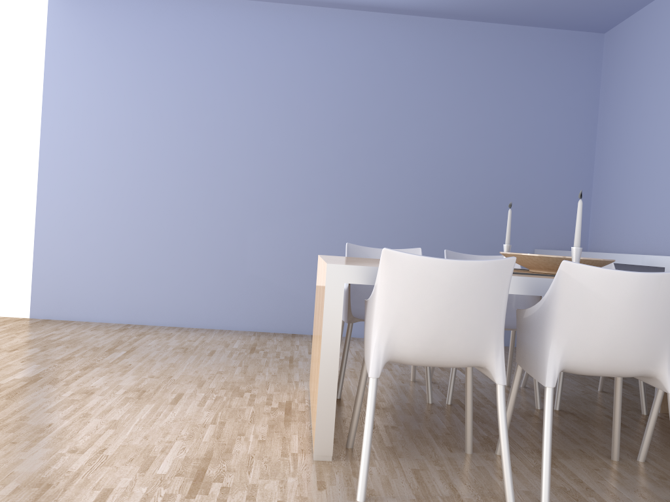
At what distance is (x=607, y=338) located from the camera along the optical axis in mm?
1897

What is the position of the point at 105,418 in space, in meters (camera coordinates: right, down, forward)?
(-0.96, 0.69, 2.41)

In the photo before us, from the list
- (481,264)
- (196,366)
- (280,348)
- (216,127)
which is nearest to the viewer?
(481,264)

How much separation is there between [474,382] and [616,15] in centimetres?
312

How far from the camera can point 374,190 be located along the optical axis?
481 cm

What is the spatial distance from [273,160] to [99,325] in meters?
1.90

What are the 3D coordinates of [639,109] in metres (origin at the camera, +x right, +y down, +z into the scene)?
(2.26, -1.05, 4.30)

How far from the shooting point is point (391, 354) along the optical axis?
191 centimetres

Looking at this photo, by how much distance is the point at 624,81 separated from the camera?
4.53 meters

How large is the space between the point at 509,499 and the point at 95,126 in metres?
4.17

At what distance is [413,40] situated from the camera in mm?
4800

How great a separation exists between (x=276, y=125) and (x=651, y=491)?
12.0ft

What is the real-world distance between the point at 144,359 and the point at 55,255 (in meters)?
1.72

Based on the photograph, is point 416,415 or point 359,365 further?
point 359,365

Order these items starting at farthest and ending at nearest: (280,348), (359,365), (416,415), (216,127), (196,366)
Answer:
(216,127) → (280,348) → (359,365) → (196,366) → (416,415)

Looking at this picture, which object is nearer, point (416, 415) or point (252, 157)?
point (416, 415)

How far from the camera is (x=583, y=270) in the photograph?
188cm

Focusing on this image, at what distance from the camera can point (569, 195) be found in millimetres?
4913

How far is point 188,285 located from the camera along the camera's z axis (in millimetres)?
4741

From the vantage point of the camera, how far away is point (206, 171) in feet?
15.5

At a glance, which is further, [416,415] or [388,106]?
[388,106]

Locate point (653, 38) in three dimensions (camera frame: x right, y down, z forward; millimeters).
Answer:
(2299, -1534, 4191)

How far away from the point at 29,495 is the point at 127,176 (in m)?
3.37
